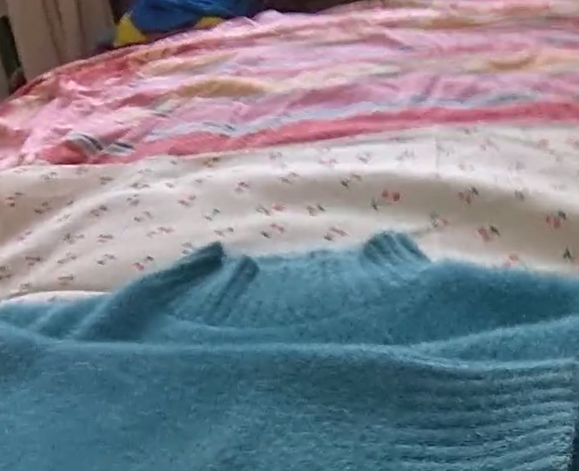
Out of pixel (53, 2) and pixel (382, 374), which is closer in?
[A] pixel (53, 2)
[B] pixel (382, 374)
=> B
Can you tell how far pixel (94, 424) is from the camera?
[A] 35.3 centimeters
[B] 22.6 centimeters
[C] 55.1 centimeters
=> B
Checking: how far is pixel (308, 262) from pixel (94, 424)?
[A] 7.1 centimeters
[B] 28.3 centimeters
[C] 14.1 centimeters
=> C
